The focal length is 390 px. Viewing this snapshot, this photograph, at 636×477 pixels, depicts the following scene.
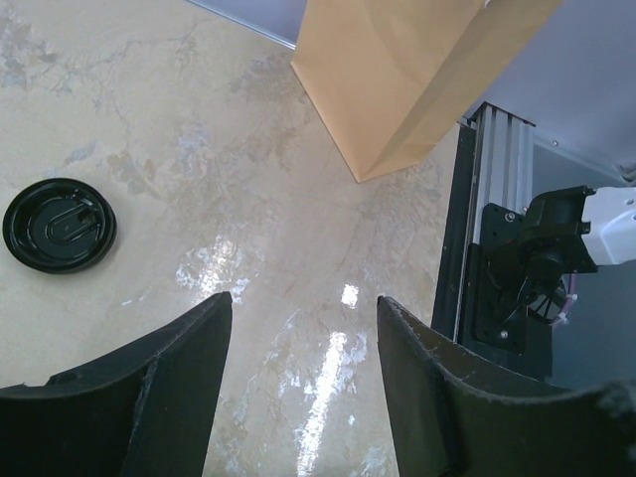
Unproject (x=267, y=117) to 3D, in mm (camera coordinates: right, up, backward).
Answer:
(-75, 164, -512)

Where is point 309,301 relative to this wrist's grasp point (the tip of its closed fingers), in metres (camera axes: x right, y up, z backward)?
(-0.008, -0.042, -0.284)

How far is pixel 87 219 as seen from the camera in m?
0.378

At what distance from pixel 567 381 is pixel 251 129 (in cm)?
50.9

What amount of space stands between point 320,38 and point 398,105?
0.526ft

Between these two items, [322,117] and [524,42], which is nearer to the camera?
[524,42]

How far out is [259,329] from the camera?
406mm

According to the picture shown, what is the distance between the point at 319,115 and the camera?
0.538 meters

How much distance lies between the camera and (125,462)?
0.225 feet

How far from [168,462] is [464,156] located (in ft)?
1.936

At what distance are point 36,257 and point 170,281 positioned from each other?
118 millimetres

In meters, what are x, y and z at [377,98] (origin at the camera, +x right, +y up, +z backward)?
(0.057, 0.155, -0.420)

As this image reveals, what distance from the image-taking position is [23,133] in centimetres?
41.6

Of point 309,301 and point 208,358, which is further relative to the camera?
point 309,301

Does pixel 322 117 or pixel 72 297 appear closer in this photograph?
pixel 72 297

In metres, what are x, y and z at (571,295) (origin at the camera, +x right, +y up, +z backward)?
(0.336, -0.073, -0.521)

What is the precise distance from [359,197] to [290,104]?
0.162m

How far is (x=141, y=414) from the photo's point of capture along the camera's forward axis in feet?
0.243

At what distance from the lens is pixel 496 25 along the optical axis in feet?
1.022

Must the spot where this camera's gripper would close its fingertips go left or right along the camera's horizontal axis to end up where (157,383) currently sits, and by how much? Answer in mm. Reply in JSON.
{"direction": "left", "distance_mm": 27}

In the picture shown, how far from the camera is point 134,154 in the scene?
44.1cm

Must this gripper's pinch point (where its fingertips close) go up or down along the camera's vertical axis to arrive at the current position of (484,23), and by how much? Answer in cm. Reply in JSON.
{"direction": "up", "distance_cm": 19.5}

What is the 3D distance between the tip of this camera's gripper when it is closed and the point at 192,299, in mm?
283

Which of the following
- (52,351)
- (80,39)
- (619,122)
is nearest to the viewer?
(52,351)

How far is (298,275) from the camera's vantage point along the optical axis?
440mm

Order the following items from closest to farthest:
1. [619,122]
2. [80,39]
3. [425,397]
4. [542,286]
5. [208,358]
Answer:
[425,397] → [208,358] → [542,286] → [80,39] → [619,122]

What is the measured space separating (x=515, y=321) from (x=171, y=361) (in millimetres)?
486
